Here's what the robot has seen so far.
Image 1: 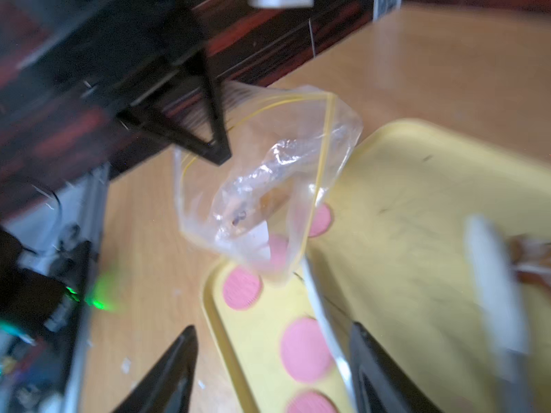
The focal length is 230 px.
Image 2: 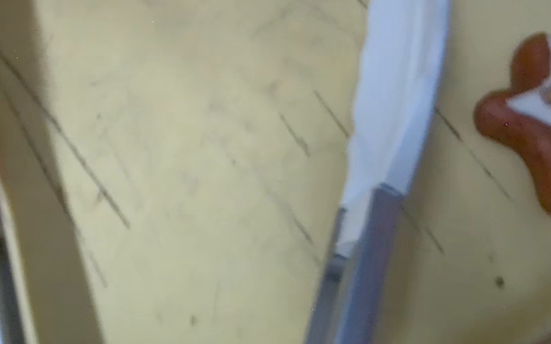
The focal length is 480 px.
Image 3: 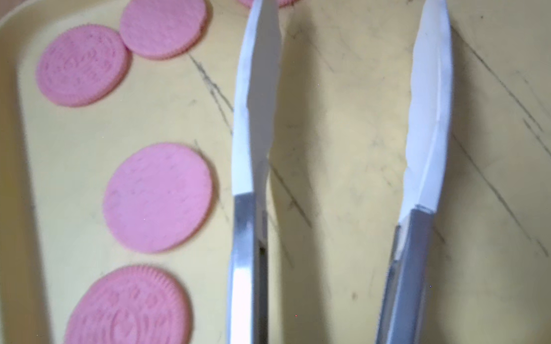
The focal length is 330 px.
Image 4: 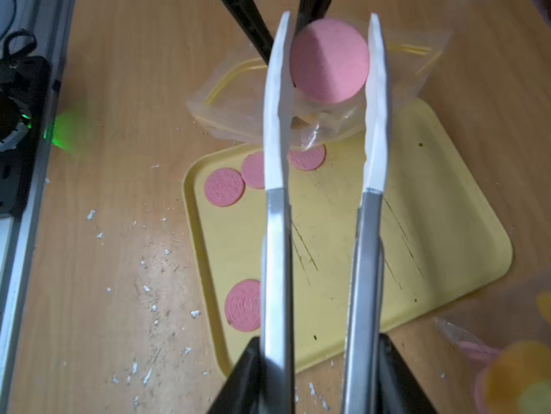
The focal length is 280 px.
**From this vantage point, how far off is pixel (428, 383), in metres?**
0.245m.

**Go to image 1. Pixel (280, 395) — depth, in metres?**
0.176m.

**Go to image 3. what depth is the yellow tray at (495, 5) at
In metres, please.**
0.151m.

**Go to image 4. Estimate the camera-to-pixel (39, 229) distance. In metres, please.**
0.331m.

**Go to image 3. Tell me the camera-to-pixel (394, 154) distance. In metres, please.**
0.130m.

